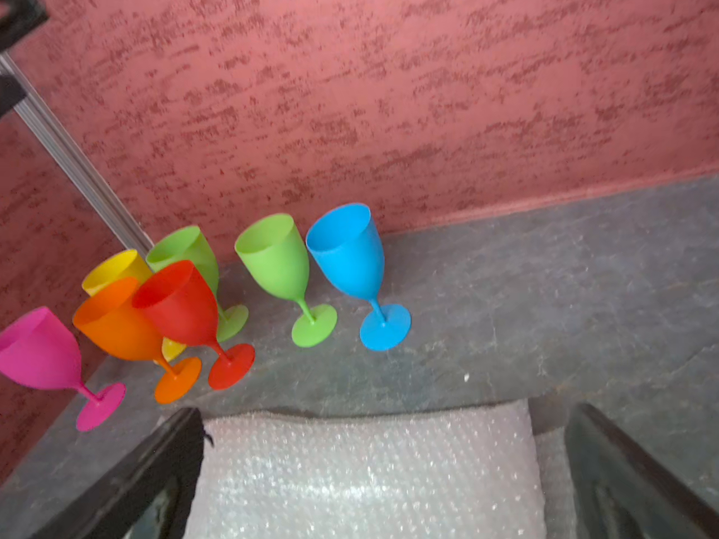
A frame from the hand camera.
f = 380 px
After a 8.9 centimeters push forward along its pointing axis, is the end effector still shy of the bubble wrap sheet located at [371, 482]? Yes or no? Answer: Yes
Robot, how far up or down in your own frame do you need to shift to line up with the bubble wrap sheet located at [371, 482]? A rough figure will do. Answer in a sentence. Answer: Seen from the wrist camera, the bubble wrap sheet located at [371, 482] sits off the gripper axis vertically, at 27 centimeters down.
